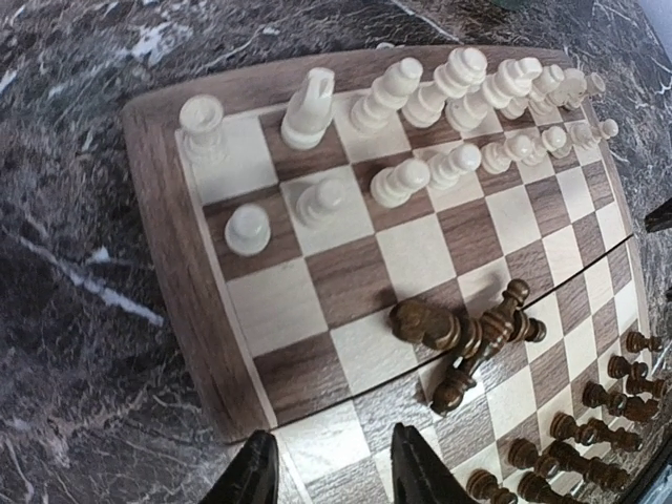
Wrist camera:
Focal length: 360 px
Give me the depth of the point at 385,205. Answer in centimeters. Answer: 14.4 centimeters
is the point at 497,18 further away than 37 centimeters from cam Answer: no
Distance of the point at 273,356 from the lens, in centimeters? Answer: 12.9 centimeters
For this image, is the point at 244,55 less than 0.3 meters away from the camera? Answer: yes
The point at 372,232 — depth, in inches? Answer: 5.6 inches
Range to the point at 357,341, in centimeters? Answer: 13.7 centimeters
